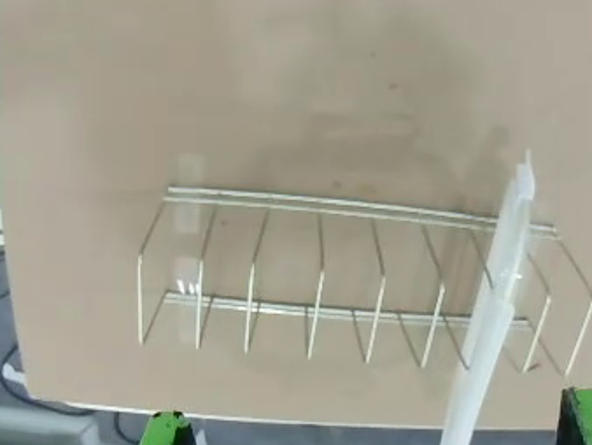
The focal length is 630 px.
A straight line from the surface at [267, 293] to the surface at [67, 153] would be 18.7cm long.
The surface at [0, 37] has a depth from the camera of 42.0cm.
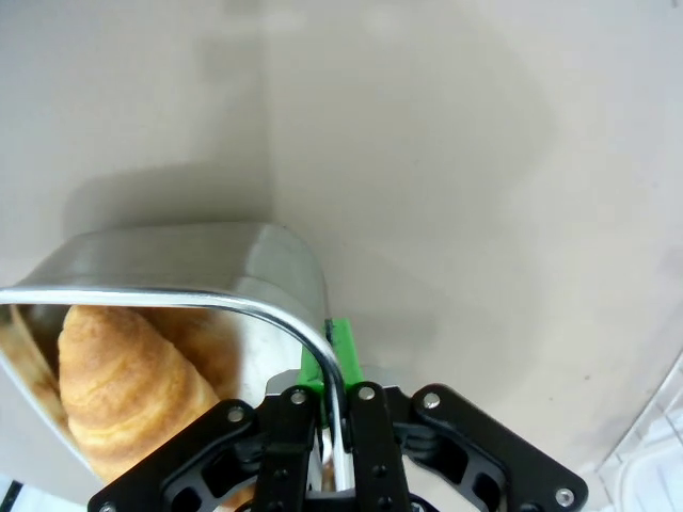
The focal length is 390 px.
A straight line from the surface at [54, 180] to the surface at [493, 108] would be 18.5cm long.
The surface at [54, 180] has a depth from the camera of 13.8cm.
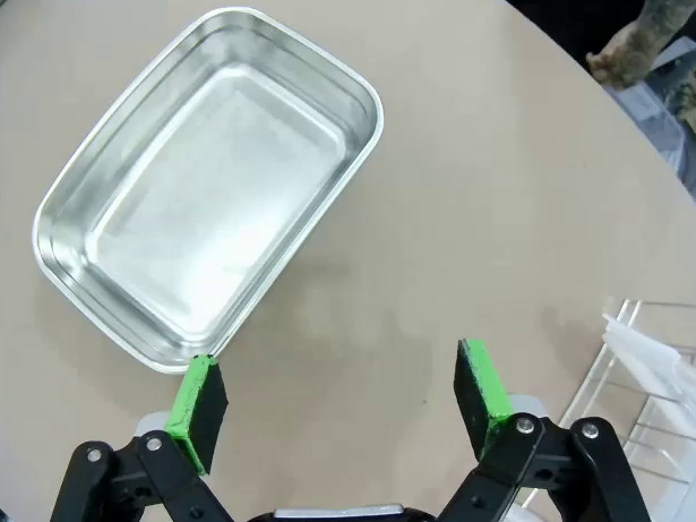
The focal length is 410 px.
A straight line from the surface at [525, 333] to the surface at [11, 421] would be 37.4cm long.
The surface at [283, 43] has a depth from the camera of 22.4cm.
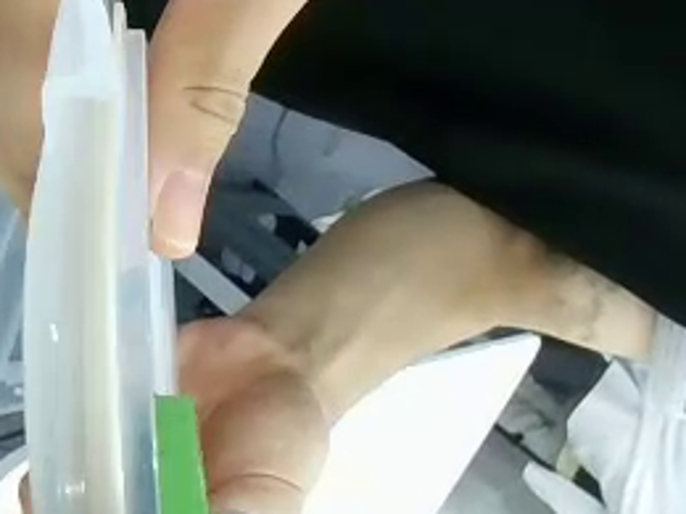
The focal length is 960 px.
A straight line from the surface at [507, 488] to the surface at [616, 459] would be 57.9cm long.
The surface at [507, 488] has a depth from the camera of 334.7cm.
